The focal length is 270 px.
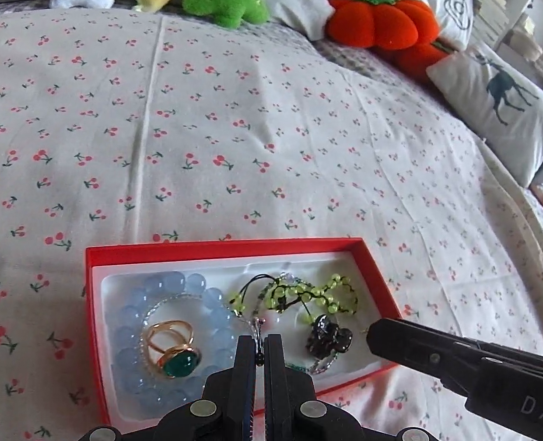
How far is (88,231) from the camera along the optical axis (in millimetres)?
195

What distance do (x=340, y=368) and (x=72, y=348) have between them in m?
0.159

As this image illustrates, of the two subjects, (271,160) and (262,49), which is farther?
(262,49)

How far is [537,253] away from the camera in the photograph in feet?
1.277

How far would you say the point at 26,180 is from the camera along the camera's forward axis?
19.5 cm

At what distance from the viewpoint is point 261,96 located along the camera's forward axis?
0.362 m

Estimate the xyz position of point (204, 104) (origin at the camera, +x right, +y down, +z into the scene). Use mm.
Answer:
(-71, -127, 331)

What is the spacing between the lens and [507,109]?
63.0 cm

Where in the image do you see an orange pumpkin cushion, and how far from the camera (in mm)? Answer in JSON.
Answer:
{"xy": [382, 22], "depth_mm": 665}

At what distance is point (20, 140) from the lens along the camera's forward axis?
0.212 m

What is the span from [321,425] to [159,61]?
1.254 feet

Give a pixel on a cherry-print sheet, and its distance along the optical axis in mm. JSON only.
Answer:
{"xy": [220, 136], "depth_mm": 306}

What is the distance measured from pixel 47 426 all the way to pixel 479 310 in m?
0.412

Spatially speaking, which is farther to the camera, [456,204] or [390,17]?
[390,17]

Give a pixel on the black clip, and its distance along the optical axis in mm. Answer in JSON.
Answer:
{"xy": [328, 337], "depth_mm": 168}

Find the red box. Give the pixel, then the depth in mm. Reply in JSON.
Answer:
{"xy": [220, 248], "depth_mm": 176}

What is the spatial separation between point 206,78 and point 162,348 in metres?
0.311

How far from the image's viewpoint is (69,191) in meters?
0.206

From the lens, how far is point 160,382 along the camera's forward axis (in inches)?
4.97

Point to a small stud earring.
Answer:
(260, 334)

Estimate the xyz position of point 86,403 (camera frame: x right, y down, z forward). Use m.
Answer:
(-0.101, 0.096, 0.132)

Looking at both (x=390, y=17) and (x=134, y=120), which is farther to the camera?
(x=390, y=17)
